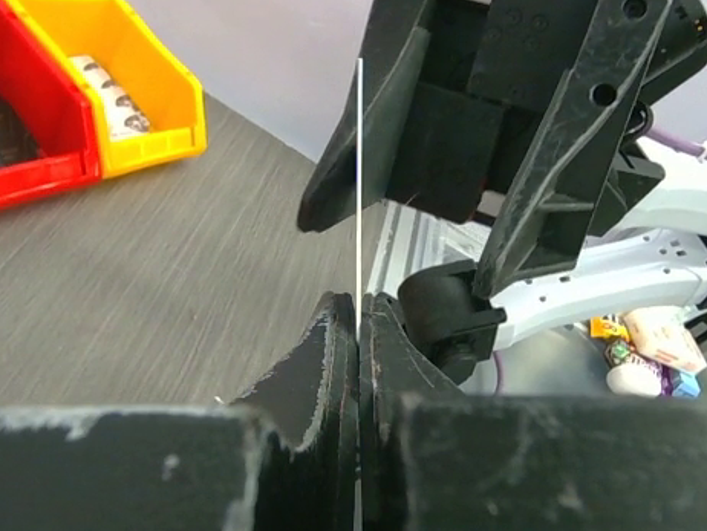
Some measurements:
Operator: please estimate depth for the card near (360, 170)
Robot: Roughly 0.20 metres
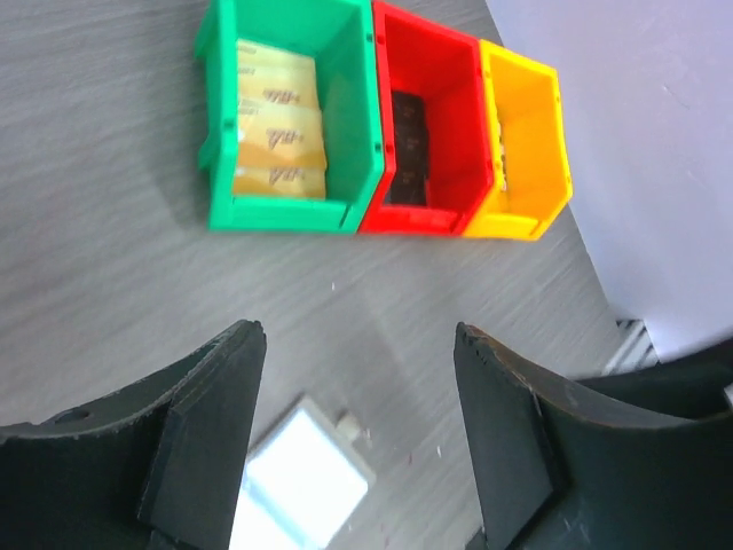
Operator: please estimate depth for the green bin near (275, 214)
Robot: Roughly 0.33 metres
